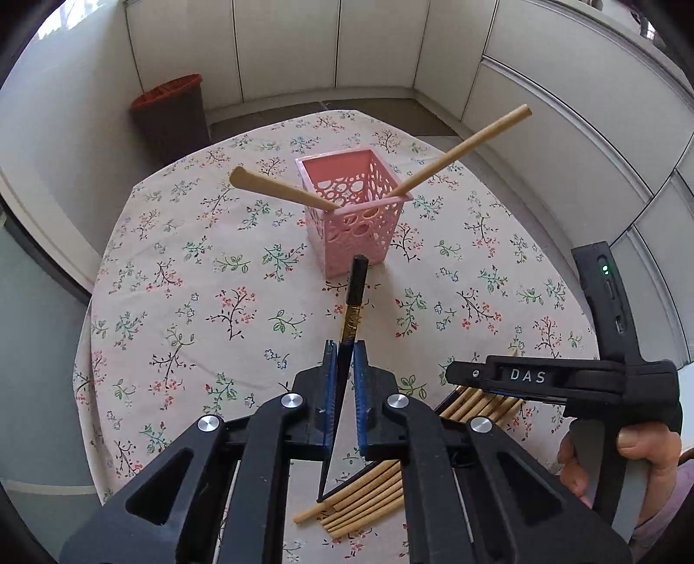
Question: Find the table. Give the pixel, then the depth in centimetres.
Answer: column 174, row 304, 24.6 centimetres

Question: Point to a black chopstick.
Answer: column 352, row 300

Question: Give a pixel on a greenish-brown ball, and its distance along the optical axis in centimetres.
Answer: not in the image

